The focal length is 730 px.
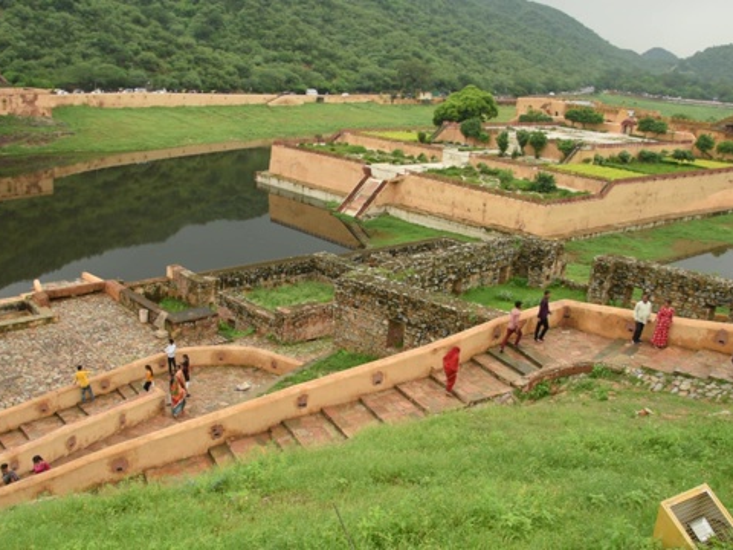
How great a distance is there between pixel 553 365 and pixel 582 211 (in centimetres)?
2315

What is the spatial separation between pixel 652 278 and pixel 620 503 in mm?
9738

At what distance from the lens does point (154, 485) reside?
7.42m

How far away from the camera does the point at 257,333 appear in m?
17.5

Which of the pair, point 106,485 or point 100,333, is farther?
point 100,333

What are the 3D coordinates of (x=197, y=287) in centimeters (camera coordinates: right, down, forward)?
(-447, 34, 1925)

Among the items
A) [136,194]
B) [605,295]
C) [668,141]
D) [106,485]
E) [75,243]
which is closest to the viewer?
[106,485]

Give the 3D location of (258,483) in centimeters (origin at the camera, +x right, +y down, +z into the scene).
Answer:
(-105, 203, 711)

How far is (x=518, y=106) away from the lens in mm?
74672

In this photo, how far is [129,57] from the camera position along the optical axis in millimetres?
71961

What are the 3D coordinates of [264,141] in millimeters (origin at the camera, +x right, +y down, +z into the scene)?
(-8463, -11127, 60652)

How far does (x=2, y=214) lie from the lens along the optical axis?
112 feet

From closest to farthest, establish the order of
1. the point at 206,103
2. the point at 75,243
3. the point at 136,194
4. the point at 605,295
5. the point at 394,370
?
the point at 394,370 → the point at 605,295 → the point at 75,243 → the point at 136,194 → the point at 206,103

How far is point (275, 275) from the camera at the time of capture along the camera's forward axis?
67.4 feet

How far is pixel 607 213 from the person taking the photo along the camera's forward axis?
3330 centimetres

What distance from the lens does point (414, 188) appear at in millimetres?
35960

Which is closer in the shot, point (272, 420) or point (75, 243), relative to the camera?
point (272, 420)

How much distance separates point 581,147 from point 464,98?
1251 cm

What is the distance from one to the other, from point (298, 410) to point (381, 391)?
1238 mm

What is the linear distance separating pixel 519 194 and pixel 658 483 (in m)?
25.7

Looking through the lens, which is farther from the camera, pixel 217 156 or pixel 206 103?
pixel 206 103

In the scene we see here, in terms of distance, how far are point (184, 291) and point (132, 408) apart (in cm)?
857

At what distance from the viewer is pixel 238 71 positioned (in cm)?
7906
